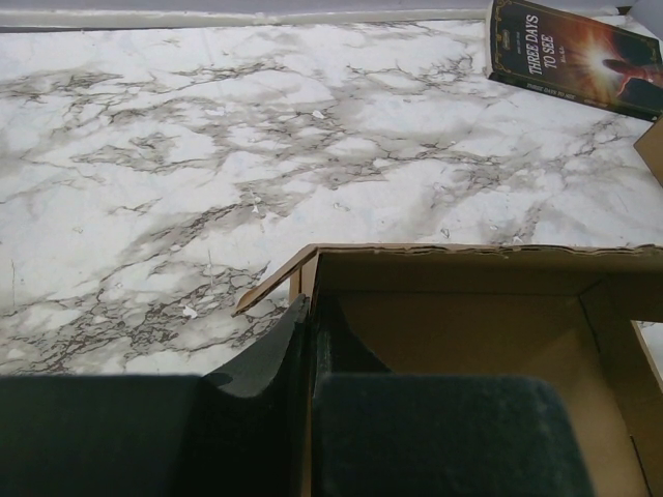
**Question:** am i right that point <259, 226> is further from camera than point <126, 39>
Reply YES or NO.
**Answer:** NO.

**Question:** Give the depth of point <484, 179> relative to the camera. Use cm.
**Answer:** 33.8cm.

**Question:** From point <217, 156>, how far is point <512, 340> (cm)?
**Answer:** 24.4cm.

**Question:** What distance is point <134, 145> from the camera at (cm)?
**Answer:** 30.2cm.

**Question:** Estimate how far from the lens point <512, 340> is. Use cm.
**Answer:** 25.2cm.

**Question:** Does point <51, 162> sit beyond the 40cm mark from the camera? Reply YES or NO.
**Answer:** NO.

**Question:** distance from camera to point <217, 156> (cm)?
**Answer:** 30.8cm.

